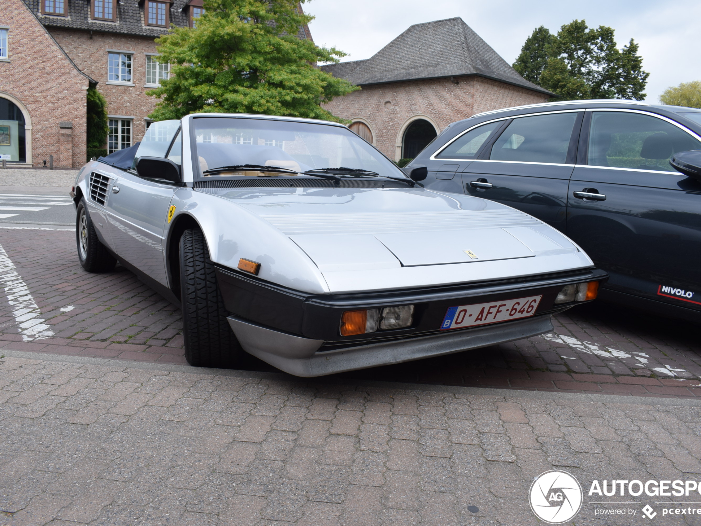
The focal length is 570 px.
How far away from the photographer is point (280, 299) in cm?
238

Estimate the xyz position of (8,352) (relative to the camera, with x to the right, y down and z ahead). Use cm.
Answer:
(-204, 53, 331)

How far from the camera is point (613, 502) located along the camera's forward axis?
2.03m

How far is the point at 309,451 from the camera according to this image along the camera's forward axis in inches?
90.3

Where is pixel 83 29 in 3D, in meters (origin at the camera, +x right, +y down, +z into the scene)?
(-15.54, -13.55, 32.49)

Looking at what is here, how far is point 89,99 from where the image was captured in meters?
31.3

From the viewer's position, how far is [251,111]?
23.5m

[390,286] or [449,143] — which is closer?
[390,286]

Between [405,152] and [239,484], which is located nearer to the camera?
[239,484]

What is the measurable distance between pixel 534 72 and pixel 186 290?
59777 millimetres

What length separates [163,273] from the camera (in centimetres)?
340

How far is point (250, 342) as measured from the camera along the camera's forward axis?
270cm

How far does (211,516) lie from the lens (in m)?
1.85

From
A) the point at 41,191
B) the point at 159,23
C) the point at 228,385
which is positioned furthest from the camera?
the point at 159,23

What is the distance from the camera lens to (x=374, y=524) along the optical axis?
1.84 meters

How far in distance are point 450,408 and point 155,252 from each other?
199 cm

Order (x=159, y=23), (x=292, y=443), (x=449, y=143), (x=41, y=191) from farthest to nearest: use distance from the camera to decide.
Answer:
1. (x=159, y=23)
2. (x=41, y=191)
3. (x=449, y=143)
4. (x=292, y=443)

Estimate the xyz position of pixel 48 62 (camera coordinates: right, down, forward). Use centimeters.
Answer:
(-1581, -1047, 2921)

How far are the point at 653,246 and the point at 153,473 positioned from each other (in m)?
3.26

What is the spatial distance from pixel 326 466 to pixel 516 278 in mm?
1253

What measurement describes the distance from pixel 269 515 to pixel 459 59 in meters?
31.8

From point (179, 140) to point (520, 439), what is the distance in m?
2.69

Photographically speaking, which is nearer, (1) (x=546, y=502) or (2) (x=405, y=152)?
(1) (x=546, y=502)
